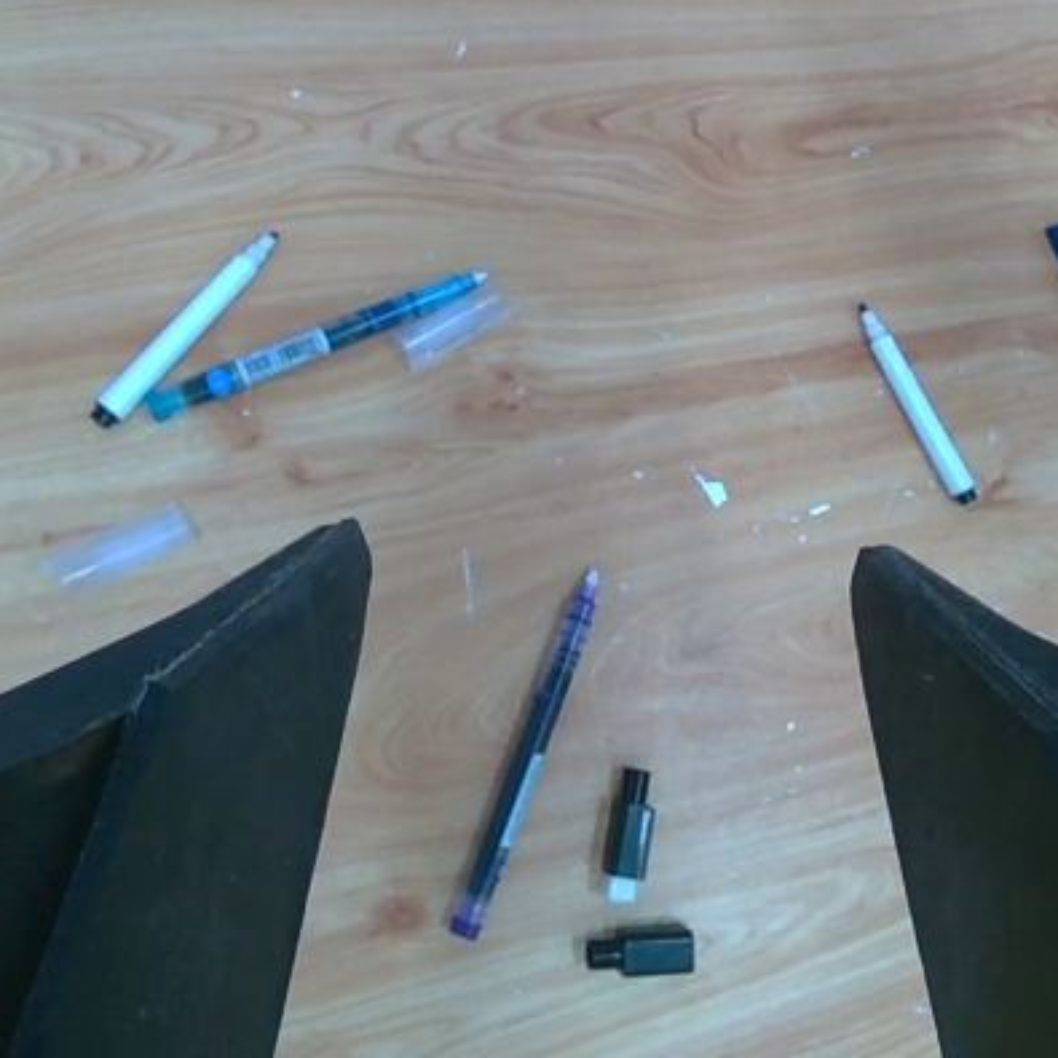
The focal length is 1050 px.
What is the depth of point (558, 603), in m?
0.355
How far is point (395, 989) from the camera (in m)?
0.314
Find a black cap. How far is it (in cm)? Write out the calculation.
Location: (641, 946)
Endpoints: (585, 949), (695, 949)
Span in the image = 695 − 585 = 110 px
Actual span ≈ 3.5 cm
Distance = focal length × actual span ÷ span in the image = 1050 × 3.5 ÷ 110 = 33.4 cm
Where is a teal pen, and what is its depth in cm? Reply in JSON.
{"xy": [314, 336], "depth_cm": 34.8}
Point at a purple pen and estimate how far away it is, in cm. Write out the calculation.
Location: (529, 751)
Endpoints: (463, 935), (593, 569)
Span in the image = √((593 − 463)² + (935 − 569)²) = 388 px
Actual span ≈ 12.0 cm
Distance = focal length × actual span ÷ span in the image = 1050 × 12.0 ÷ 388 = 32.5 cm
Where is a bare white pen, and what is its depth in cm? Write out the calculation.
Location: (917, 403)
Endpoints: (861, 306), (970, 503)
Span in the image = √((970 − 861)² + (503 − 306)²) = 225 px
Actual span ≈ 8.6 cm
Distance = focal length × actual span ÷ span in the image = 1050 × 8.6 ÷ 225 = 40.1 cm
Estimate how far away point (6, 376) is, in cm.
32.8
